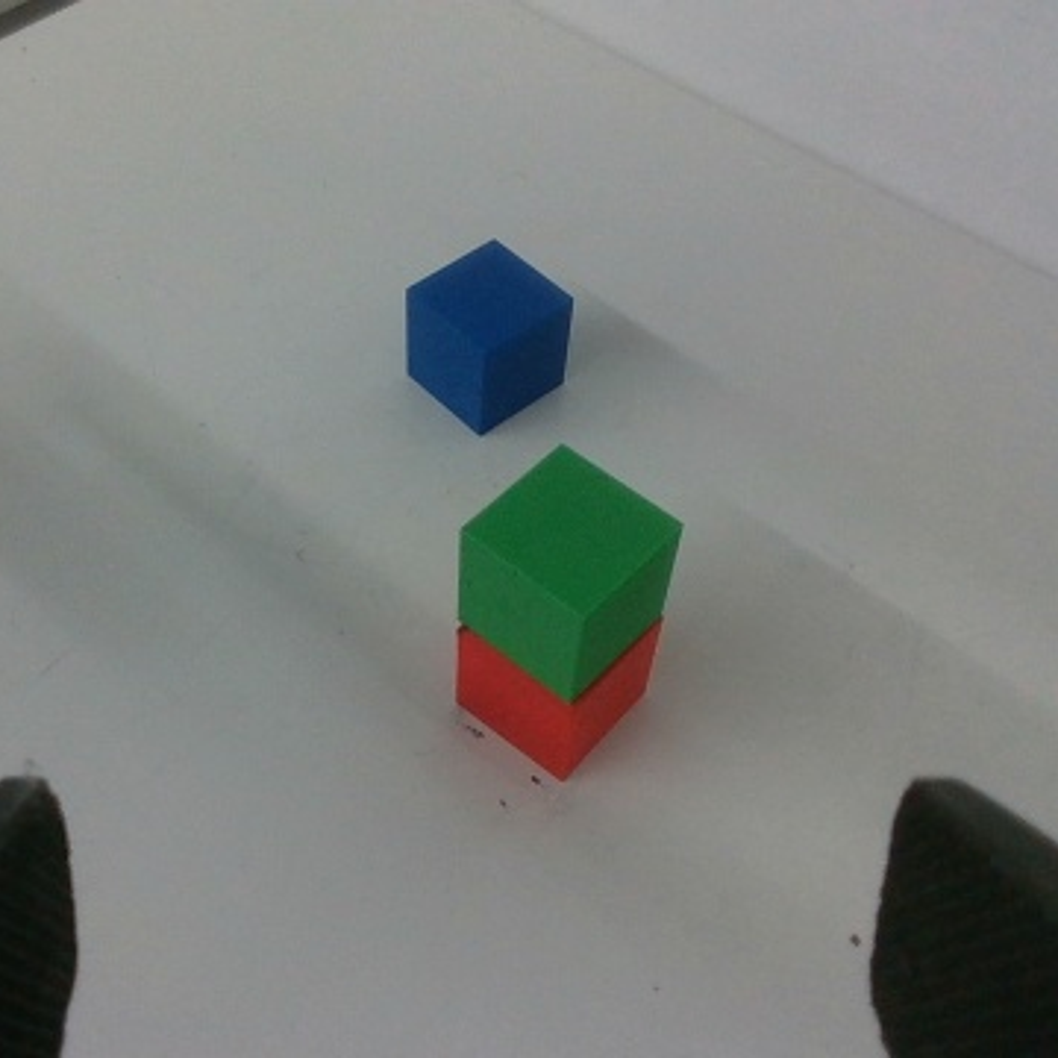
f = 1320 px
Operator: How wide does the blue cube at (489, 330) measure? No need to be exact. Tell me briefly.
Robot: Probably around 7 cm.
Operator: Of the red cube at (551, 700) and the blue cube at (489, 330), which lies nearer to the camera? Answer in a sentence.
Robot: The red cube is closest.
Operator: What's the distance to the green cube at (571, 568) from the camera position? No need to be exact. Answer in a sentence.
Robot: The camera is 40 cm from the green cube at (571, 568).
